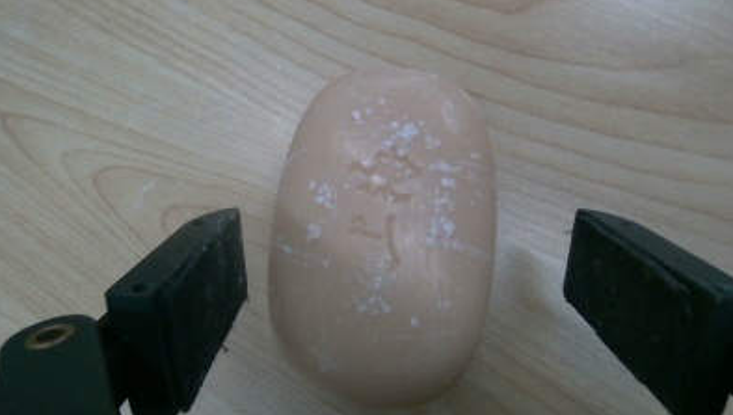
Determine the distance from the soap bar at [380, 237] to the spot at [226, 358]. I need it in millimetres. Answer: 62 millimeters
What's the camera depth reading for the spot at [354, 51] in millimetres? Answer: 141 millimeters
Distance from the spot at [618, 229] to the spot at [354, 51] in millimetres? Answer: 101 millimeters
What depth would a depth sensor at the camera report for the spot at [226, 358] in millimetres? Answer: 117 millimeters
